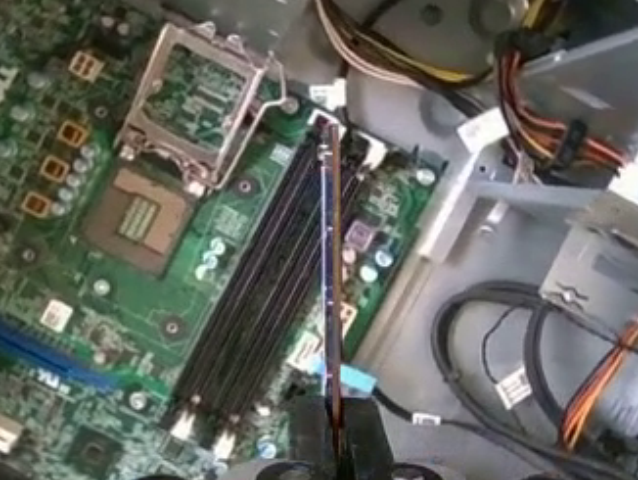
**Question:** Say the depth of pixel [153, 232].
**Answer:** 0.358 meters

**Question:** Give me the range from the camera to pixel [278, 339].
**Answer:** 0.365 meters

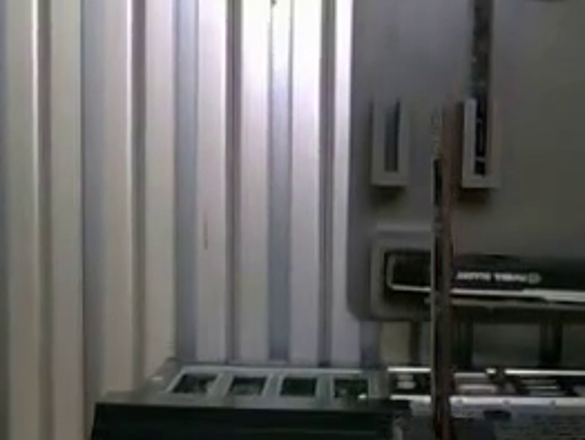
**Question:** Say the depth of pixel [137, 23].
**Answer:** 0.377 meters

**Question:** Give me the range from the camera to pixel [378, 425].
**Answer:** 0.243 meters

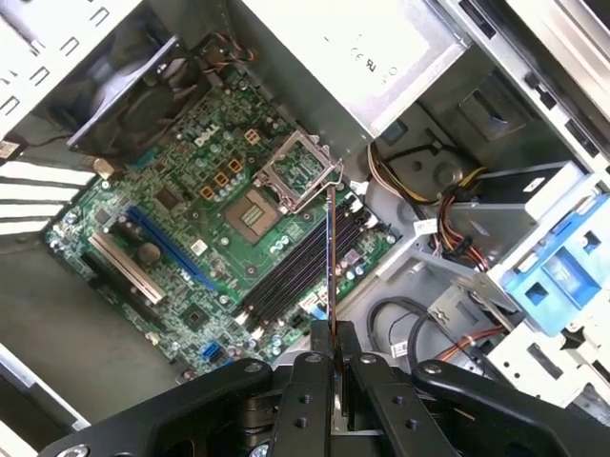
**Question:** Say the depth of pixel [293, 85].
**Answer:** 0.272 meters

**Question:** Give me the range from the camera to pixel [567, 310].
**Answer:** 0.221 meters

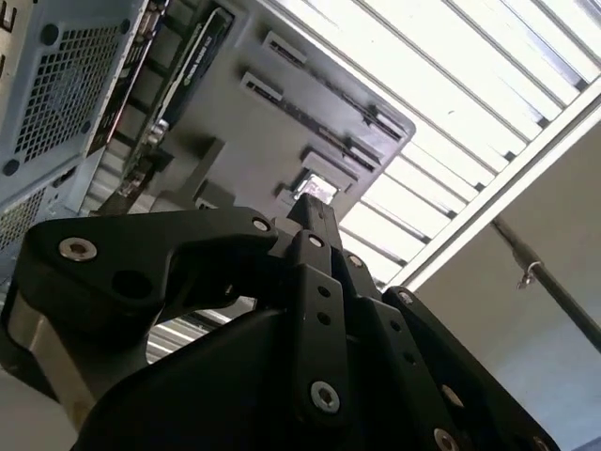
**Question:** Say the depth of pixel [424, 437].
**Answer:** 0.062 meters

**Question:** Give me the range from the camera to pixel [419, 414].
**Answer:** 0.066 meters

